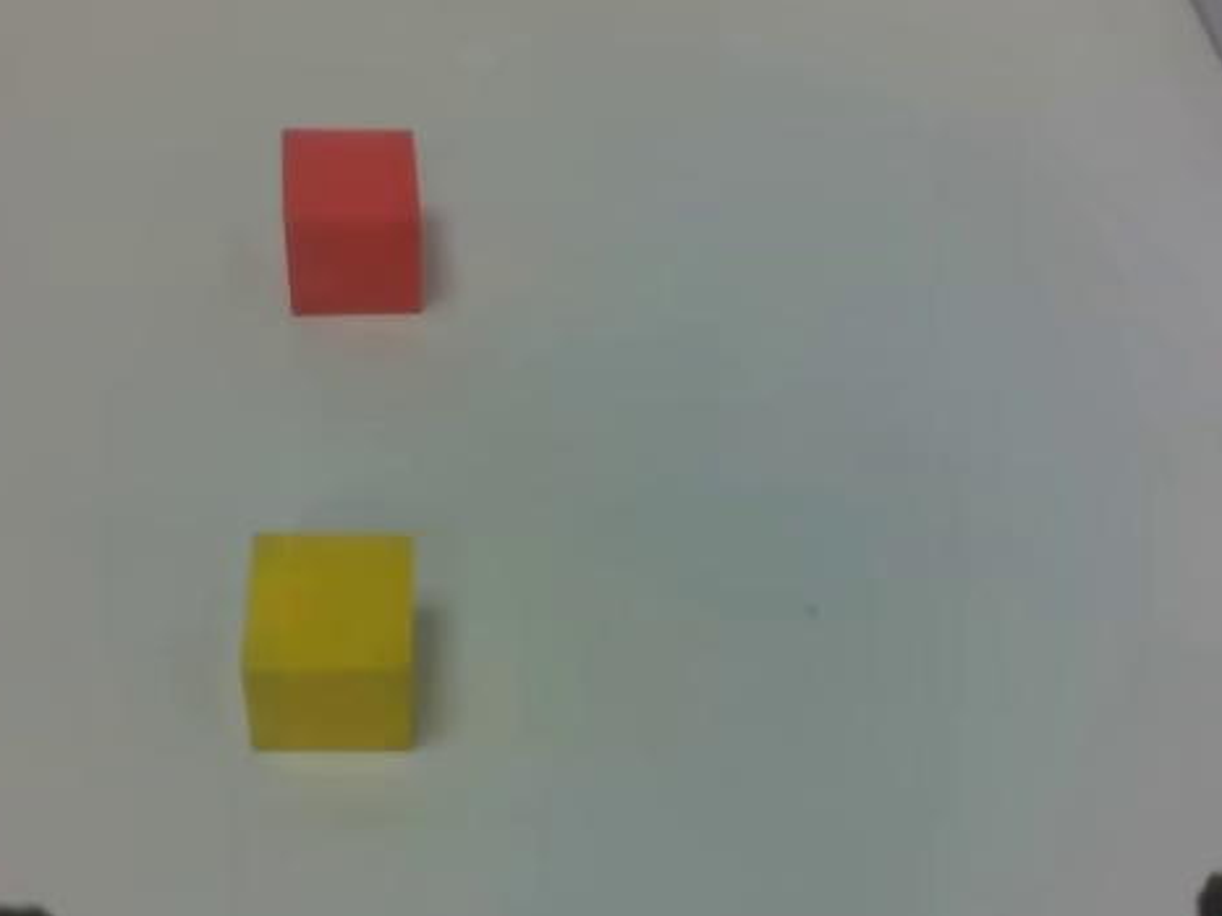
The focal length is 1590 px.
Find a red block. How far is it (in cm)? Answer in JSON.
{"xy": [354, 215], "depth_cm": 47.6}
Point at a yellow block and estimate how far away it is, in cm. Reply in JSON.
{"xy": [333, 639], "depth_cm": 38.3}
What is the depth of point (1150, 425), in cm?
50.2
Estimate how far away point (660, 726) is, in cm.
41.9
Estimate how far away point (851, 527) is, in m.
0.47
